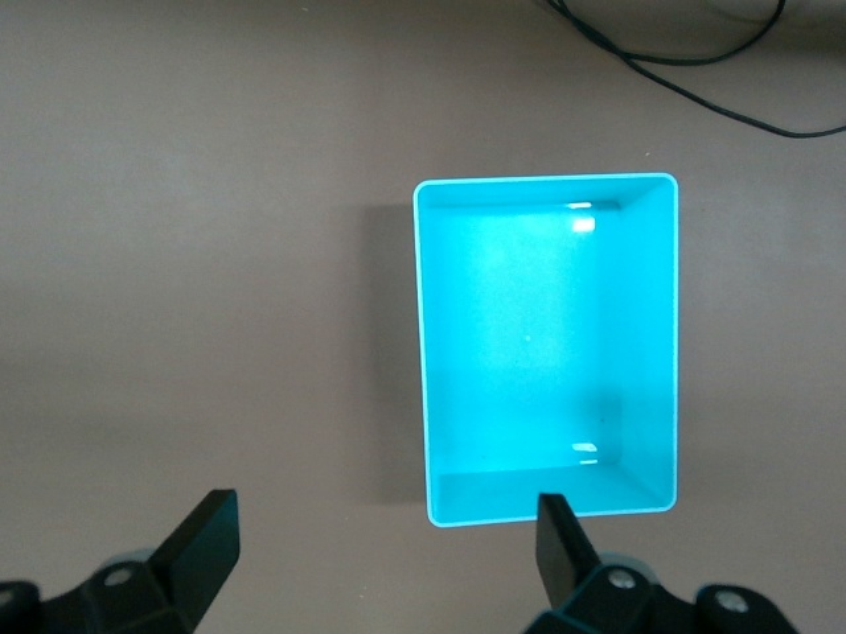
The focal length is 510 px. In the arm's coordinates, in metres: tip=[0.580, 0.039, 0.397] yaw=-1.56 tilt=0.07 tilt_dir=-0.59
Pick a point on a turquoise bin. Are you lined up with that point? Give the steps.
Turquoise bin: at (547, 274)
Spot straight below the gripper: (399, 351)
Offset right in the picture ≈ 0.165 m
Offset up in the picture ≈ 0.082 m
Picture right, in the arm's axes = (cos(yaw), sin(yaw)) = (cos(-1.56), sin(-1.56)) = (0.011, -1.000)
Picture up, in the arm's axes = (-sin(yaw), cos(yaw)) = (1.000, 0.011)
Move = offset right × picture right + offset up × picture up = 0.165 × (0.011, -1.000) + 0.082 × (1.000, 0.011) = (0.084, -0.164) m
Target = tip + move = (0.580, 0.039) + (0.084, -0.164) = (0.664, -0.125) m
Distance to move = √(0.084² + (-0.164)²) = 0.184 m
Lined up (within 0.02 m)? 0.184 ≥ 0.02, so no
